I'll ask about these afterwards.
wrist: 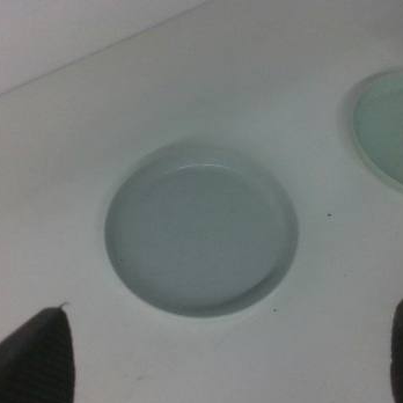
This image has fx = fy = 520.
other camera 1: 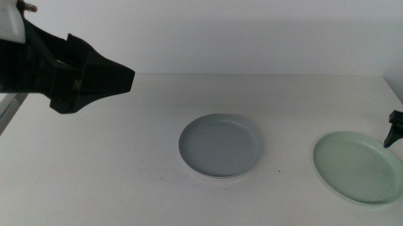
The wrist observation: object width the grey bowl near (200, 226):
7.4 in.
